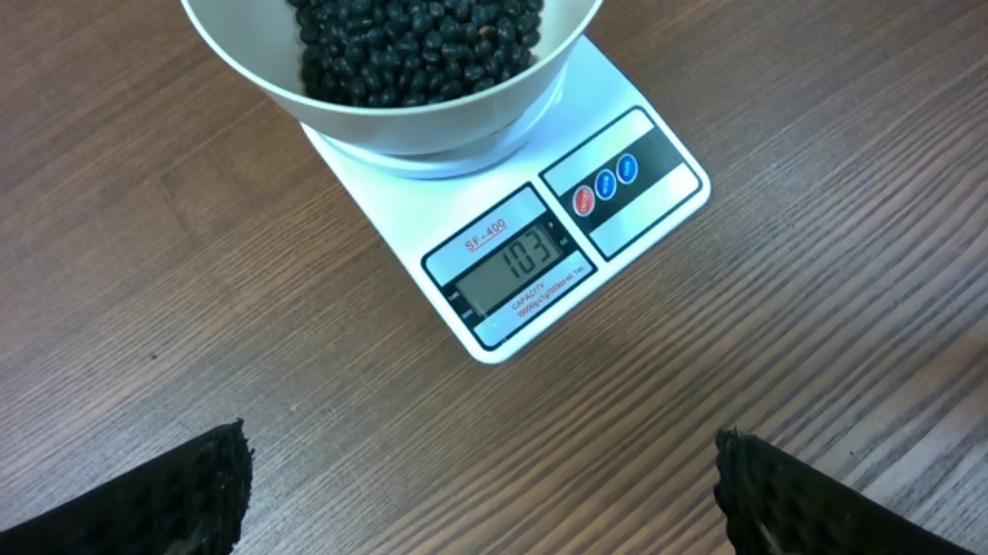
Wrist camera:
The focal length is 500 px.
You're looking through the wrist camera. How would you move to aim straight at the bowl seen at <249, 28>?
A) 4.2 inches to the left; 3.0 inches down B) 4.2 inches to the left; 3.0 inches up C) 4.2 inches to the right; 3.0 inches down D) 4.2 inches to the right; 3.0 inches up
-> B
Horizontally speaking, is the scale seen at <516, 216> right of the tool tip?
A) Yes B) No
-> A
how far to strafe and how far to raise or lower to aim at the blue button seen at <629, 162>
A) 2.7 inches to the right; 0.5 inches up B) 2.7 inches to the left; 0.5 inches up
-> A
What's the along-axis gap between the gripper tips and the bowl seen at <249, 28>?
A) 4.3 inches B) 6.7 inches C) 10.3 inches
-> B
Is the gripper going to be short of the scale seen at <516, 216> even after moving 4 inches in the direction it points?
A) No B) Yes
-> B
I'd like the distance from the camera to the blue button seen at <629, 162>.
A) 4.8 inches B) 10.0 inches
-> B
